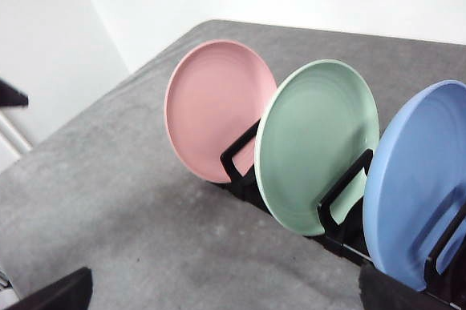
Estimate the distance from the camera to the blue plate at (421, 179). Answer in inches.
14.4
Is the green plate at (319, 123) within a radius of 6 inches around the gripper fingertips? Yes or no?
no
Which way should the end effector shift to line up with the blue plate at (421, 179), left or right?
right
